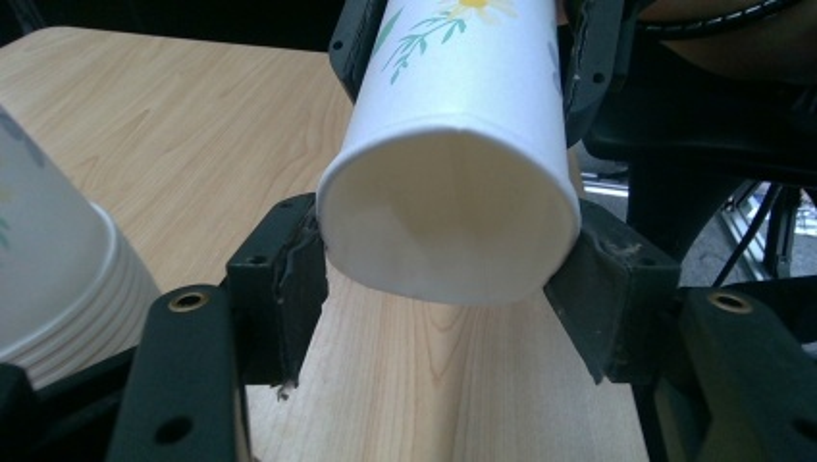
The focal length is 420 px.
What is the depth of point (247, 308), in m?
0.078
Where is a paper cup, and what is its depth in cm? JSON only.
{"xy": [449, 203], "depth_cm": 8.5}
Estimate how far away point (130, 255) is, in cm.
14.9
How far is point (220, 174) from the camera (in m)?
0.319
